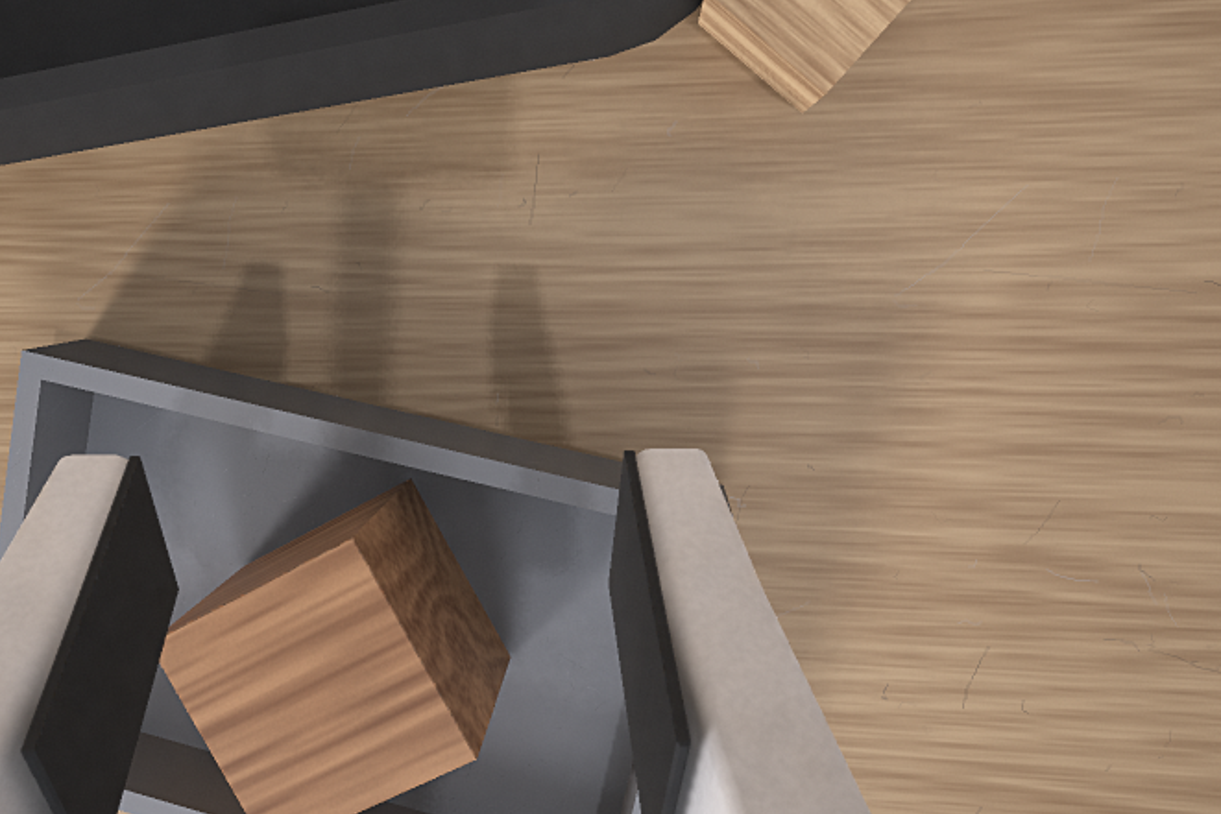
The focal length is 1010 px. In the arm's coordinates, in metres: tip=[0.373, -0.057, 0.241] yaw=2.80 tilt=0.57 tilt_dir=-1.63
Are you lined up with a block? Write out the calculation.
Block: pixel (811, 2)
Spot straight below the gripper: (532, 364)
Error right in the picture ≈ 0.064 m
Error up in the picture ≈ 0.083 m
Picture right, in the arm's axes = (cos(yaw), sin(yaw)) = (cos(2.80), sin(2.80)) = (-0.942, 0.335)
Picture up, in the arm's axes = (-sin(yaw), cos(yaw)) = (-0.335, -0.942)
Move = error right × picture right + error up × picture up = 0.064 × (-0.942, 0.335) + 0.083 × (-0.335, -0.942) = (-0.088, -0.057) m
Target = tip + move = (0.373, -0.057) + (-0.088, -0.057) = (0.285, -0.114) m
Distance to move = √((-0.088)² + (-0.057)²) = 0.105 m
Lined up (within 0.02 m)? 0.105 ≥ 0.02, so no
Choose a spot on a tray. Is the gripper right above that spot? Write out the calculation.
Tray: pixel (303, 488)
Spot straight below the gripper: (532, 364)
Error right in the picture ≈ -0.064 m
Error up in the picture ≈ -0.035 m
Picture right, in the arm's axes = (cos(yaw), sin(yaw)) = (cos(2.80), sin(2.80)) = (-0.942, 0.335)
Picture up, in the arm's axes = (-sin(yaw), cos(yaw)) = (-0.335, -0.942)
Move = error right × picture right + error up × picture up = -0.064 × (-0.942, 0.335) + (-0.035) × (-0.335, -0.942) = (0.072, 0.012) m
Target = tip + move = (0.373, -0.057) + (0.072, 0.012) = (0.445, -0.045) m
Distance to move = √(0.072² + 0.012²) = 0.073 m
Lined up (within 0.02 m)? 0.073 ≥ 0.02, so no
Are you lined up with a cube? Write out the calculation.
Cube: pixel (340, 665)
Spot straight below the gripper: (532, 364)
Error right in the picture ≈ -0.036 m
Error up in the picture ≈ -0.062 m
Picture right, in the arm's axes = (cos(yaw), sin(yaw)) = (cos(2.80), sin(2.80)) = (-0.942, 0.335)
Picture up, in the arm's axes = (-sin(yaw), cos(yaw)) = (-0.335, -0.942)
Move = error right × picture right + error up × picture up = -0.036 × (-0.942, 0.335) + (-0.062) × (-0.335, -0.942) = (0.055, 0.046) m
Target = tip + move = (0.373, -0.057) + (0.055, 0.046) = (0.428, -0.011) m
Distance to move = √(0.055² + 0.046²) = 0.072 m
Lined up (within 0.02 m)? 0.072 ≥ 0.02, so no
